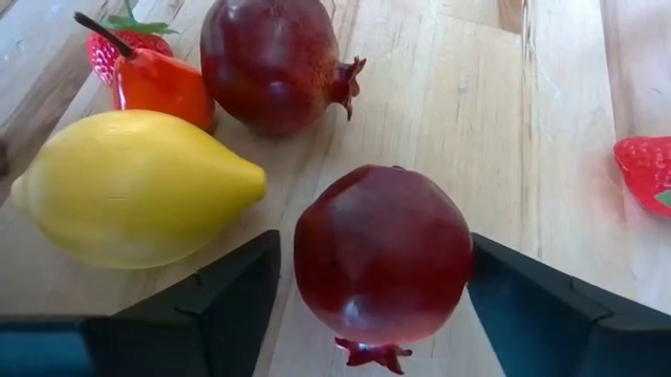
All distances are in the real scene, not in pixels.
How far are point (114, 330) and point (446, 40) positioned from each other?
0.597 feet

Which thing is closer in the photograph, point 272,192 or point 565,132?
point 272,192

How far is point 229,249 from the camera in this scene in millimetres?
120

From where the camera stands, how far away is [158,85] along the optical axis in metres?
0.107

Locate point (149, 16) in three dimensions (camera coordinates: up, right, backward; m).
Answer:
(0.079, -0.085, -0.151)

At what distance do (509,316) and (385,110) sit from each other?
99 millimetres

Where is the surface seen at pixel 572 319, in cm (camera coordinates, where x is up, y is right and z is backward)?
(-2.3, 4.2, -6.0)

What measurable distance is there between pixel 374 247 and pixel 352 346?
3.1cm

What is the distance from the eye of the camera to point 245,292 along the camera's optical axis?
76 millimetres

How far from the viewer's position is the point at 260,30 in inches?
4.01

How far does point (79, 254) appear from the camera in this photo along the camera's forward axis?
0.091 meters

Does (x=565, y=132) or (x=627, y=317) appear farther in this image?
(x=565, y=132)

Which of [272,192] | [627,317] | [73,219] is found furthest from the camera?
[272,192]

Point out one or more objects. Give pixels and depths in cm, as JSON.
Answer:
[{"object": "strawberry", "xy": [103, 59], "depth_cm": 12.3}, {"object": "dark red pomegranate", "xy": [383, 266], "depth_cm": 7.9}, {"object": "yellow lemon", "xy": [137, 189], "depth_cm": 9.0}, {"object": "red pear-like fruit", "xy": [163, 86], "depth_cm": 10.7}]

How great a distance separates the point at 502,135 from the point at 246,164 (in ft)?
0.384

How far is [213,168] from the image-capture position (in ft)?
0.316

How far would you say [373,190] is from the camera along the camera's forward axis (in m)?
0.086

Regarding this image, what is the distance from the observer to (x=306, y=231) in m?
0.089
